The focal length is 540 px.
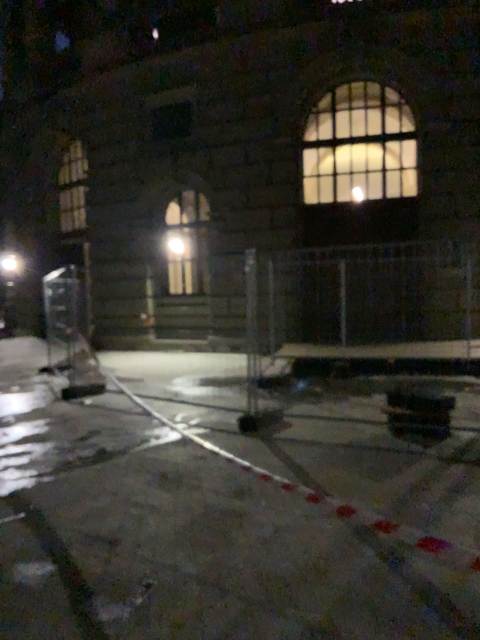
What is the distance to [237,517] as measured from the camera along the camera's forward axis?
3.48 m

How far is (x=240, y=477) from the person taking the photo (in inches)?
168

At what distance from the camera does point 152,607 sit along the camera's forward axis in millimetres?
2477

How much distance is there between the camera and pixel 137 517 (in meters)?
3.50

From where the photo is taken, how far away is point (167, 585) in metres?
2.67

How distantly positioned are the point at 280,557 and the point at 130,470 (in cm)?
189

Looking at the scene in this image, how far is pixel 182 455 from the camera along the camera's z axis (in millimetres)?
4906

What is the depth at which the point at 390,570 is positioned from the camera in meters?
2.81

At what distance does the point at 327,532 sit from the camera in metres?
3.26

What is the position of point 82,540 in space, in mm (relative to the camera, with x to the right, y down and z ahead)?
(-924, 1341, 3180)

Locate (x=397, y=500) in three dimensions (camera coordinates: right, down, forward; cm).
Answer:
(113, 133, 383)

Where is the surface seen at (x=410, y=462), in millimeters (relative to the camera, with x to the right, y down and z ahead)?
(1435, 1255, 4516)

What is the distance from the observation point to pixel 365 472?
14.2 feet

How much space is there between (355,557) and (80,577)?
146 centimetres
